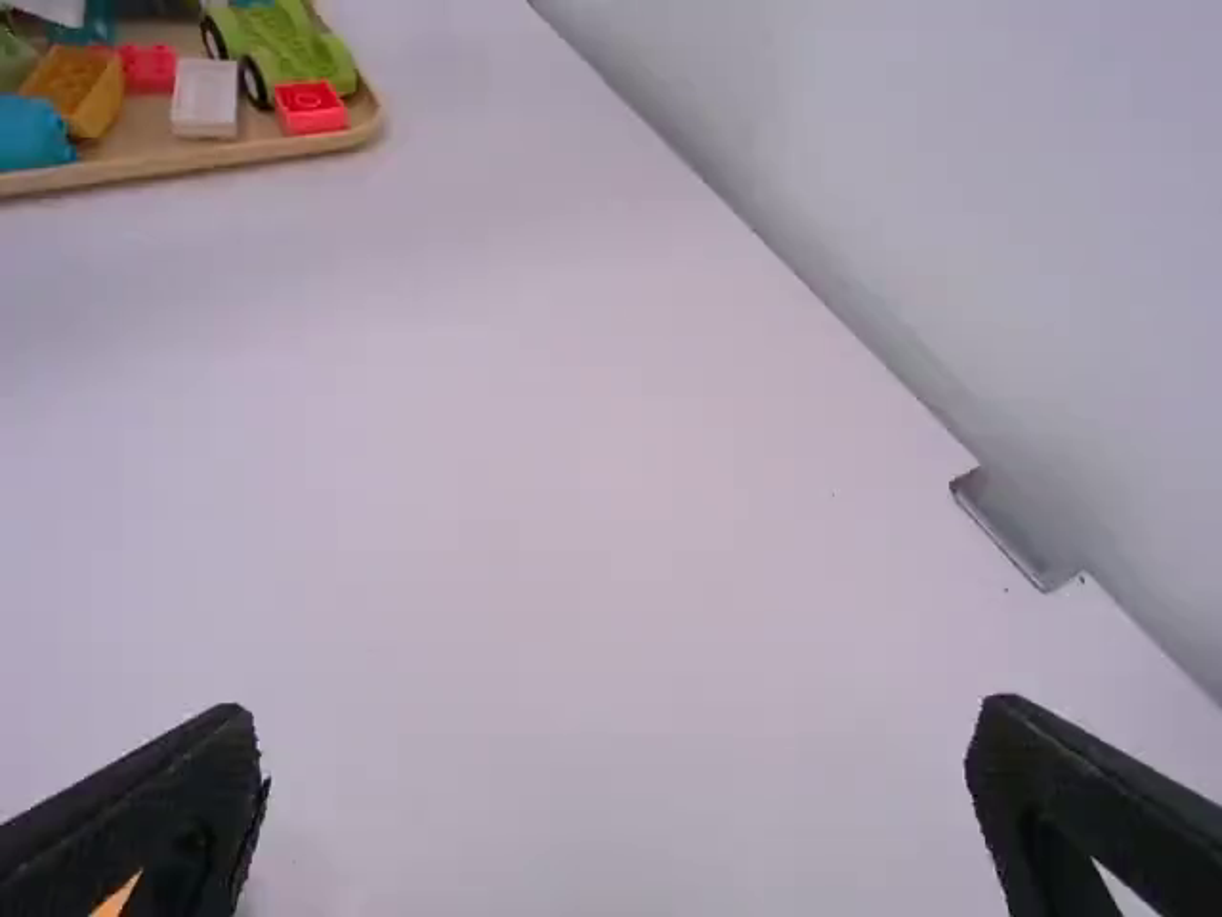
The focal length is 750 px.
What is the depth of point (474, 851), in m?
0.232
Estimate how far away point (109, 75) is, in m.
0.398
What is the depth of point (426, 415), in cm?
33.0
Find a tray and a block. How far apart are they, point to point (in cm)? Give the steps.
Tray: pixel (138, 148), depth ~ 39.6 cm
Block: pixel (205, 86), depth ~ 41.9 cm
Offset across the image ~ 5.0 cm
Depth offset = 41.9 - 39.6 = 2.3 cm
Straight-line distance = sqrt(offset across the image**2 + depth offset**2) = sqrt(5.0**2 + 2.3**2) = 5.5 cm
